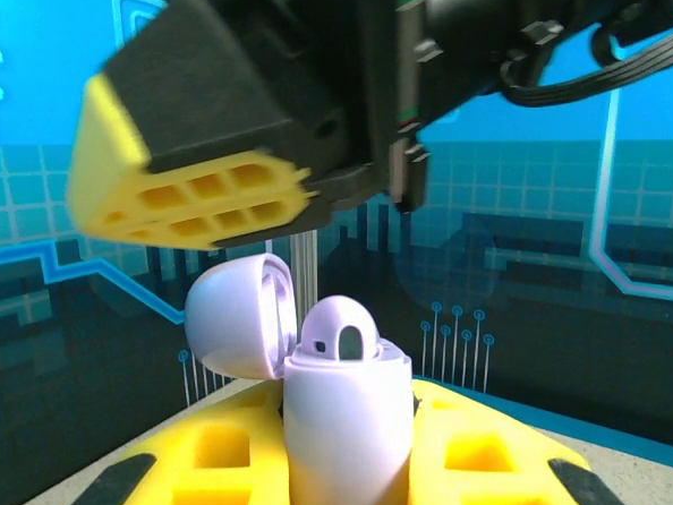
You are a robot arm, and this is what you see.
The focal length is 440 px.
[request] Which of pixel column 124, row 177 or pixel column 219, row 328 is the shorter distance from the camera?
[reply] pixel column 219, row 328
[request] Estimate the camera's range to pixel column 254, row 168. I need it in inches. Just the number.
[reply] 4.4
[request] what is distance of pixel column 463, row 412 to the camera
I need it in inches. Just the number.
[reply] 2.9
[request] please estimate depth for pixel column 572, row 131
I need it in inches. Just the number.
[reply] 23.3
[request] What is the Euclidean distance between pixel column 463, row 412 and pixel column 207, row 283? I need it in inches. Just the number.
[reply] 1.9
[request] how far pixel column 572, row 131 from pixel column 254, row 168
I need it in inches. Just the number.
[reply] 24.0
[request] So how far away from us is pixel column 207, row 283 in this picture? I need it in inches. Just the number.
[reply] 3.0
